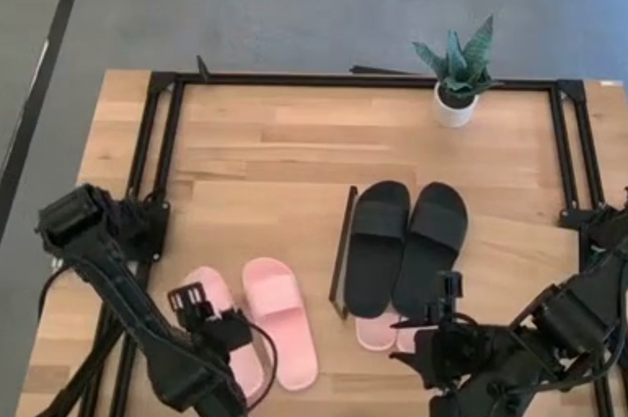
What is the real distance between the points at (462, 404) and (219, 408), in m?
0.329
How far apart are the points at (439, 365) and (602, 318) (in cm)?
17.7
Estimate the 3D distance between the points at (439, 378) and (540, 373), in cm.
10.6
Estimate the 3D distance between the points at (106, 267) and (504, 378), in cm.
46.9
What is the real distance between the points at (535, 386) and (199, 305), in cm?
52.5
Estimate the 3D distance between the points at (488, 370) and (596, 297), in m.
0.137
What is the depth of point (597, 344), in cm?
51.2
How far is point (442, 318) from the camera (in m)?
0.640
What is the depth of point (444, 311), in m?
0.644
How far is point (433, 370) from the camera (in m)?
0.564
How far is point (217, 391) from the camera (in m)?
0.722
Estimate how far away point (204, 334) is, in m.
0.782
